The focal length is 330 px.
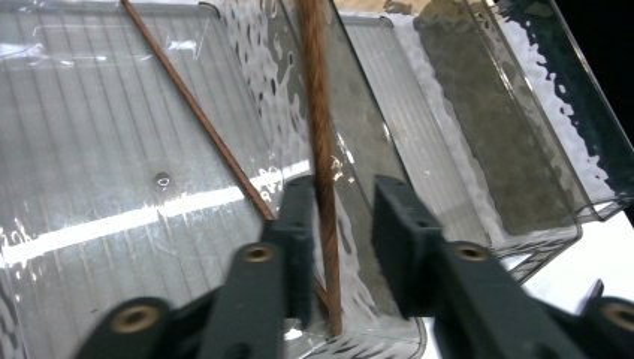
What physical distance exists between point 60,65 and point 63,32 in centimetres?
2.3

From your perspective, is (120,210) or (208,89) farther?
(208,89)

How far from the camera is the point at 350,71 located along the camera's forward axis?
19.2 centimetres

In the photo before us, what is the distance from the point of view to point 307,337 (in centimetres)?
19.8

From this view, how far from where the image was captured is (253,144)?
22.4 cm

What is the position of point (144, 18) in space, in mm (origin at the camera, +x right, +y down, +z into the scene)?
(-116, -109, 217)

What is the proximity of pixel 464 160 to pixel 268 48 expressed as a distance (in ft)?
0.699

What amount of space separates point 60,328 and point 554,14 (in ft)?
1.719

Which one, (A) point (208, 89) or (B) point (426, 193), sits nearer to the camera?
(A) point (208, 89)

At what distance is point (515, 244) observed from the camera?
0.283m

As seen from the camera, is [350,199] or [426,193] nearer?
[350,199]

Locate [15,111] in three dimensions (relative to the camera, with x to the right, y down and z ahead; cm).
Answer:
(-15.6, -3.5, 16.7)

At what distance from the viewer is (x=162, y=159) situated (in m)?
0.193

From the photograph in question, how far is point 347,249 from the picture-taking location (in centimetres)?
17.9

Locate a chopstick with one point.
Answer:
[320,150]

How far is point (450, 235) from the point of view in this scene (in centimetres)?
28.3

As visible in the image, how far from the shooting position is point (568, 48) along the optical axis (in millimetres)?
369

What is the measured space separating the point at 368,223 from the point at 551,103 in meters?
0.365
